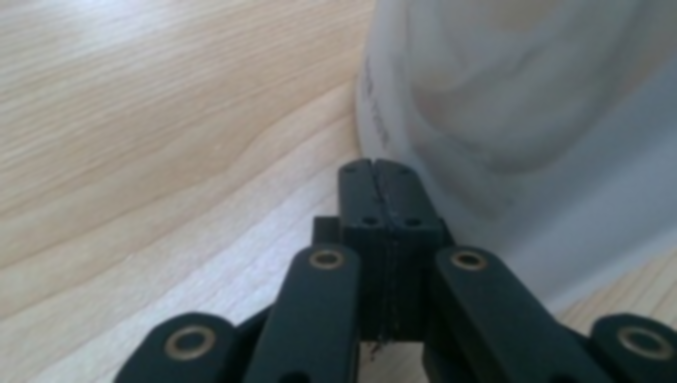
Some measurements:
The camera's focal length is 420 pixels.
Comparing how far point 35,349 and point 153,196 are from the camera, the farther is point 153,196.
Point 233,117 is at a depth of 132 mm.
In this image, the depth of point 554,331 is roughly 57 mm.
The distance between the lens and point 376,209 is 87 mm.
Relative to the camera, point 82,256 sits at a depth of 106 mm.
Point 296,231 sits 117 mm from the camera.
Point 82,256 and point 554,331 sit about 106 mm from each other.
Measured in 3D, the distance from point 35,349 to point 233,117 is 78 mm.
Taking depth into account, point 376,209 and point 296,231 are 36 mm apart.
